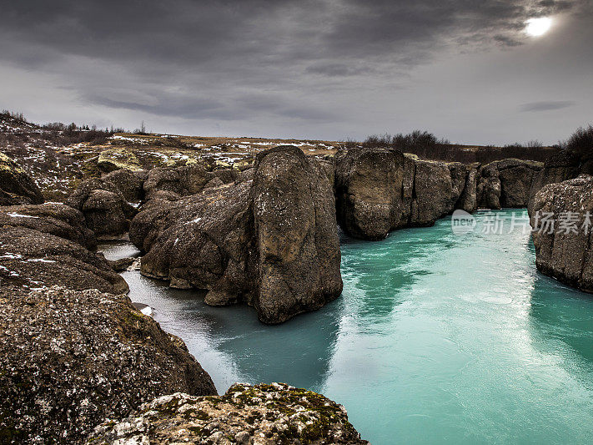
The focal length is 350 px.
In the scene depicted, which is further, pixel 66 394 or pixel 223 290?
pixel 223 290

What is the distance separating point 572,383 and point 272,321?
6.03m

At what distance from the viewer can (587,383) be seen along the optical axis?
6217 millimetres

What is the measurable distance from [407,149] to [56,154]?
49.4m

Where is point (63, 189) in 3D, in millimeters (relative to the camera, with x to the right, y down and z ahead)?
(-16516, -2372, 25025)

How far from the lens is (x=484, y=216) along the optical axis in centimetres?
2779

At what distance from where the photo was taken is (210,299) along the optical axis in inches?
376

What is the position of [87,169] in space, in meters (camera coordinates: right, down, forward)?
(-17.45, -4.47, 29.46)

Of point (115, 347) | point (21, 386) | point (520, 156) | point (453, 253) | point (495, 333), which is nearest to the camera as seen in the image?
point (21, 386)

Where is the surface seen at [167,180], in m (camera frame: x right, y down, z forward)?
(-7.61, -2.46, 20.66)

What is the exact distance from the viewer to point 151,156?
36343mm

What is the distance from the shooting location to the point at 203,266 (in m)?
10.4

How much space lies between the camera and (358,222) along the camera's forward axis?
18.2m

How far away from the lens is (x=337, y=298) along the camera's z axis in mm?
10128

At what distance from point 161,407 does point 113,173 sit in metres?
21.3

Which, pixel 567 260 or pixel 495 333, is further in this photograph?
pixel 567 260

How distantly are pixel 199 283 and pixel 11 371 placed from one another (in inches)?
306

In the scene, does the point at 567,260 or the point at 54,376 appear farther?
the point at 567,260

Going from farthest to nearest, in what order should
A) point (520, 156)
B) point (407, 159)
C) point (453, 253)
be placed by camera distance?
point (520, 156) > point (407, 159) > point (453, 253)

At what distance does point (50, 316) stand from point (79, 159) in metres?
37.0

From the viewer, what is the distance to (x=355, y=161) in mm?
19006

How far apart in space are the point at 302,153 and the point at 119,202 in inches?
449

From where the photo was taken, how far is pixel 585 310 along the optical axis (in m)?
9.21
